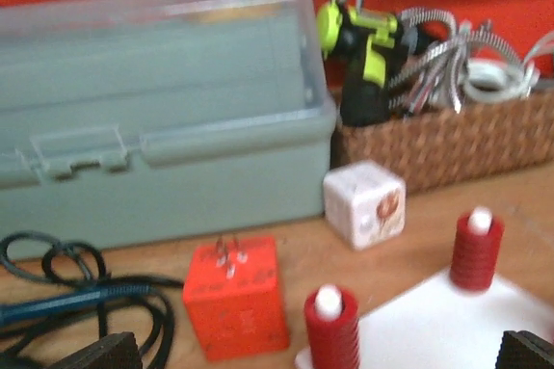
| the yellow-green drill @ column 361, row 51 depth along approach from the fingertips (metres) | 0.392 |
| the white peg @ column 329, row 301 depth along approach from the fingertips (metres) | 0.087 |
| the wicker basket @ column 462, row 137 depth along approach from the fingertips (metres) | 0.311 |
| the white plate @ column 434, row 343 depth along approach from the fingertips (metres) | 0.108 |
| the grey-green toolbox @ column 164, row 98 depth along approach from the fingertips (metres) | 0.246 |
| the small white cube @ column 362, row 204 depth along approach from the fingertips (metres) | 0.220 |
| the yellow-green drill @ column 361, row 51 left or right of hand | right |
| L/R of the orange-red block @ column 236, row 296 w.r.t. gripper | left |
